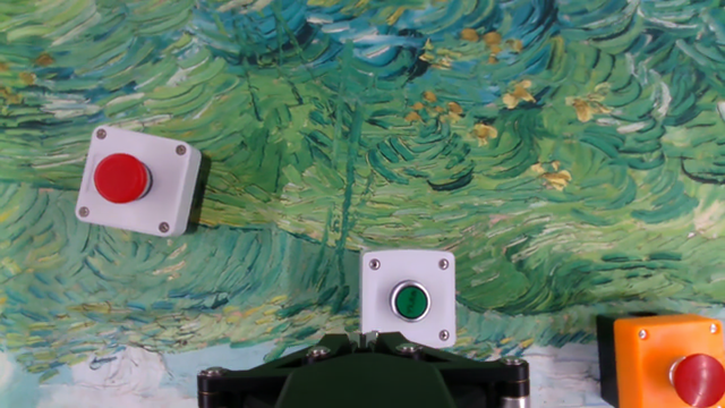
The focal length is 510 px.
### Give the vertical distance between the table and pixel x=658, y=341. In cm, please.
6.4 cm.

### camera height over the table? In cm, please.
45.4 cm.

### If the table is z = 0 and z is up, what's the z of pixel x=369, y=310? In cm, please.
7.2 cm.

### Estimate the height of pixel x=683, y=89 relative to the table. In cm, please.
0.0 cm.

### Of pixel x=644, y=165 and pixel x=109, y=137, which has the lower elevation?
Pixel x=644, y=165.

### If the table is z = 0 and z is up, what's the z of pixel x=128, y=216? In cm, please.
6.7 cm.

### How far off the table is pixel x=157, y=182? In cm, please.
6.6 cm.

